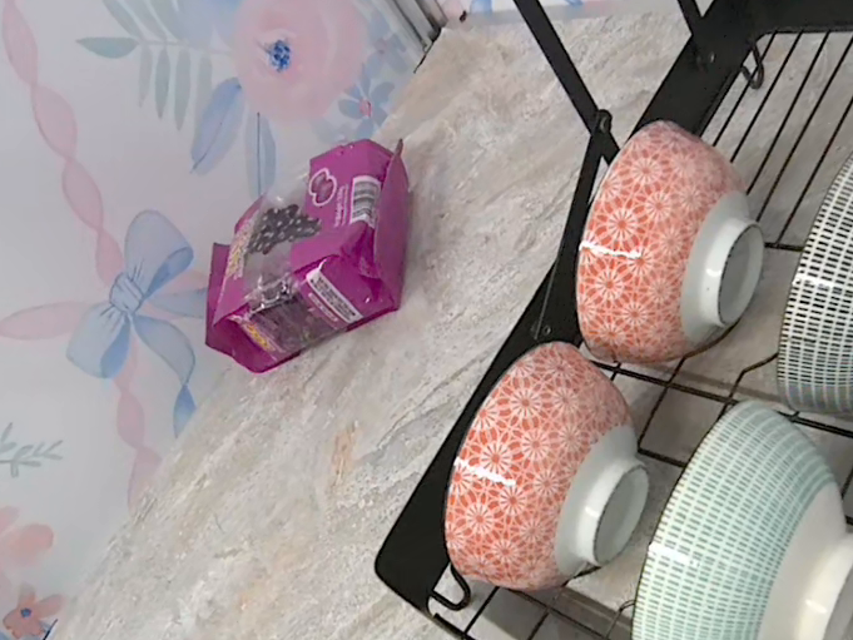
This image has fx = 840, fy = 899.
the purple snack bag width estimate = 12.0 cm.
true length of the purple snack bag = 17.1 cm.
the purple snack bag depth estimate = 61.2 cm.
